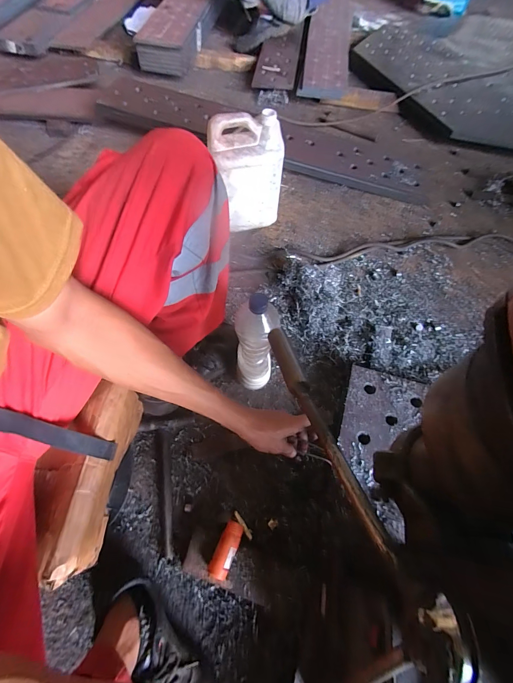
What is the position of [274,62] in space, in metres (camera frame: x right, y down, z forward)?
(0.078, -1.217, 1.389)

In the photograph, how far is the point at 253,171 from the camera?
0.816m

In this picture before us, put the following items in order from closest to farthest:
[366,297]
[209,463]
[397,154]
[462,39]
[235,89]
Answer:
[209,463]
[366,297]
[397,154]
[235,89]
[462,39]

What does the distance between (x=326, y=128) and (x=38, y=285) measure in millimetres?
1361

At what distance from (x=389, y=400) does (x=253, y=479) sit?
33.5 centimetres

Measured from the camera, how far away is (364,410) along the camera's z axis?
67.0 centimetres

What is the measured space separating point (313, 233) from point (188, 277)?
61.0 centimetres

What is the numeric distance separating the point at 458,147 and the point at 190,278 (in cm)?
126.7

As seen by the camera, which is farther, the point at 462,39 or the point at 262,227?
the point at 462,39

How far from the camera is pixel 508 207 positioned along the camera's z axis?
1.056m

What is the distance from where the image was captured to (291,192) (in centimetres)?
109.9

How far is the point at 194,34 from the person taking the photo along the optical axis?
4.570 ft

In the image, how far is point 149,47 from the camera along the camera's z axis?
1317 millimetres

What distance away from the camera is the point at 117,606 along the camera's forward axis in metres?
0.482

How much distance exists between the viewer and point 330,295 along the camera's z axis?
80.4cm

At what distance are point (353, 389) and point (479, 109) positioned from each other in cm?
128.3

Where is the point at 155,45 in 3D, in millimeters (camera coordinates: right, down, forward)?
(-413, -1213, 1303)

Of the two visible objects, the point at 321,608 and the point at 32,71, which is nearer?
the point at 321,608

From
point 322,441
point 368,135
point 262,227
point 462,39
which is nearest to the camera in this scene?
point 322,441

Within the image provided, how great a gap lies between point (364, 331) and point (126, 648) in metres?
0.721

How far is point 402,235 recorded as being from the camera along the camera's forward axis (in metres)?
1.006

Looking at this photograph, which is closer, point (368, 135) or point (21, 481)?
point (21, 481)

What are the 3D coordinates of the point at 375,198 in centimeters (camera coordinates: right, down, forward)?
(40.8, -49.4, 109.5)
